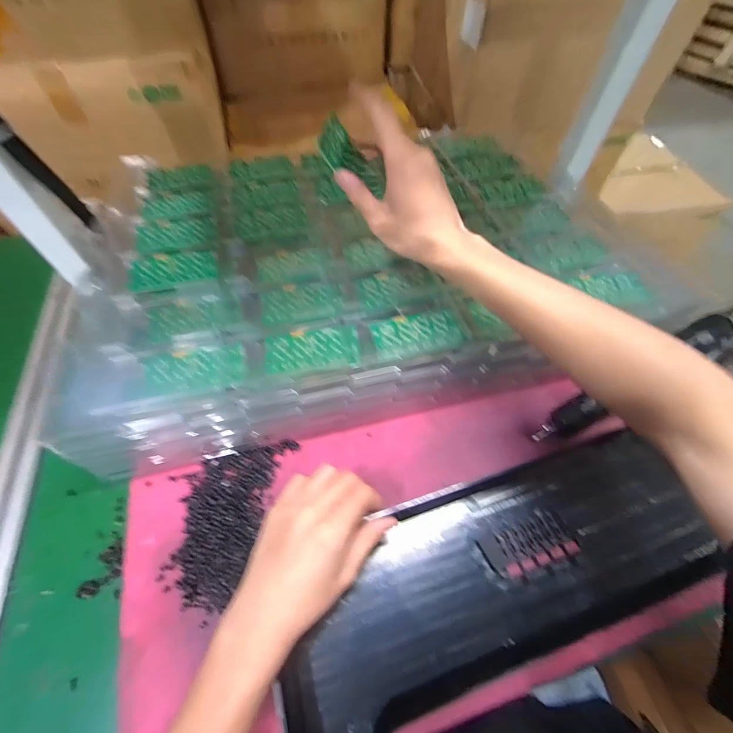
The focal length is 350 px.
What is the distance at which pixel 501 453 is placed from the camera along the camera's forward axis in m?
0.383

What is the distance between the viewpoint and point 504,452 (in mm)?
384

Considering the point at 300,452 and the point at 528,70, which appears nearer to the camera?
the point at 300,452

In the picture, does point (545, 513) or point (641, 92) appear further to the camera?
point (641, 92)

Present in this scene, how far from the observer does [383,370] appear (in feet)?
1.109

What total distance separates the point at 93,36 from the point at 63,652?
918 millimetres

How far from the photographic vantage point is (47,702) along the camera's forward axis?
27.5 cm

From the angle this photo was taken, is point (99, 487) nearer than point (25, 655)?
No

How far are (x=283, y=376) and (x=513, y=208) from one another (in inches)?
15.75

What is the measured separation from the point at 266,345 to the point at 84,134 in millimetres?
724

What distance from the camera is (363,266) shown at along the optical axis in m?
0.431

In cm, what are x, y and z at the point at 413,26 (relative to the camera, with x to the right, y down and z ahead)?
(15.5, -111.3, 113.8)

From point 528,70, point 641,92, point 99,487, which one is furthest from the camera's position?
point 641,92

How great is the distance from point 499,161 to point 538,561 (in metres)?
0.549

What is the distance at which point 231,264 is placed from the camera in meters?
0.418

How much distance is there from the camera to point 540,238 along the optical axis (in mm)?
456

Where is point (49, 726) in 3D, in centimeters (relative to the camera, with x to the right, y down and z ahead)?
(-24.5, 27.8, 26.9)

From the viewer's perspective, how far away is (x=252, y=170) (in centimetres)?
53.3

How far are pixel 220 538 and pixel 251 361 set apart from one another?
0.169 meters

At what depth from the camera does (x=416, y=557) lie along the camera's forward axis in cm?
32.5

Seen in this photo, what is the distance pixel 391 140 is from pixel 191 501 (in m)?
0.378

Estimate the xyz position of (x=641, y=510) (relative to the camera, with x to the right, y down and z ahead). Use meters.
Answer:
(0.271, 0.142, 0.343)

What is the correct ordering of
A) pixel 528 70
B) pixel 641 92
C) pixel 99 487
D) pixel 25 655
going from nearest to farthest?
1. pixel 25 655
2. pixel 99 487
3. pixel 528 70
4. pixel 641 92
